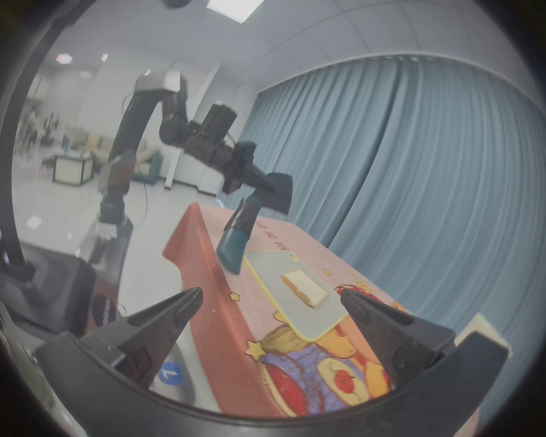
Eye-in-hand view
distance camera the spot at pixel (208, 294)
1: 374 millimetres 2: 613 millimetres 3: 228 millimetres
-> 3: 228 millimetres
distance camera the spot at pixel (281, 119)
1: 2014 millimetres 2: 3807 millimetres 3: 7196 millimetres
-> 1: 2014 millimetres
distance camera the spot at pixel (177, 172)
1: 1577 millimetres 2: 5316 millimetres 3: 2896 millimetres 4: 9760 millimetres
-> 3: 2896 millimetres
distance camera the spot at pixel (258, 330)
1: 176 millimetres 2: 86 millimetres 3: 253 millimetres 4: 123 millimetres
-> 1: 176 millimetres
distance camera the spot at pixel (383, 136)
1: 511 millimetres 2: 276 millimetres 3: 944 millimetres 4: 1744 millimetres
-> 3: 944 millimetres
